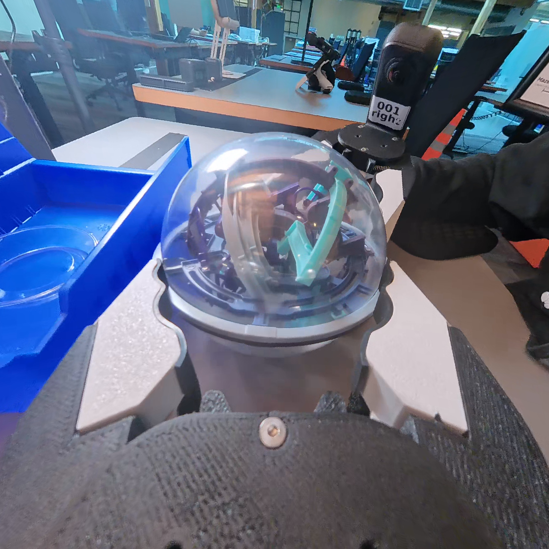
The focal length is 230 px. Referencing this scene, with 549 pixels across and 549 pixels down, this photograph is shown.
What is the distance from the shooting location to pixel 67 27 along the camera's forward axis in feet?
8.75

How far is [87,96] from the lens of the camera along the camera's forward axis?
2998 millimetres

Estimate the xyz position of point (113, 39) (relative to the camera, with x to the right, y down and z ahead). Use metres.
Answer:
(-1.554, -2.277, 2.230)

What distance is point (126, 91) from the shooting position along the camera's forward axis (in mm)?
3302

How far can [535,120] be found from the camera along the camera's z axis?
1.885 ft

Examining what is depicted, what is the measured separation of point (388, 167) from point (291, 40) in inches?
270.63

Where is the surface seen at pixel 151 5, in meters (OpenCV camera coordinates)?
(-1.965, -4.288, 3.669)

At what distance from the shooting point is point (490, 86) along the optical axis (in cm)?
302.4

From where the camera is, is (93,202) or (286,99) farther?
(286,99)

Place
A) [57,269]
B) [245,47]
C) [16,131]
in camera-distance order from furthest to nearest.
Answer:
[245,47] → [16,131] → [57,269]

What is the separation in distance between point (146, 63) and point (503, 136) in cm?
547.2

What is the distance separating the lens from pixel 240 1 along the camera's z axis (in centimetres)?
473.0

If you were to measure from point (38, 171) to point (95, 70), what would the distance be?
4.14 metres

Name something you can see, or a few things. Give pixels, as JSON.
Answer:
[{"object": "clear plastic dish", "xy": [38, 267]}]

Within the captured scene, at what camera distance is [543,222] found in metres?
0.30

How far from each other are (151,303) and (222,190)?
6.2 centimetres

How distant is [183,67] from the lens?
0.66 m

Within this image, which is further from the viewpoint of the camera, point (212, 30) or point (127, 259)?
point (212, 30)
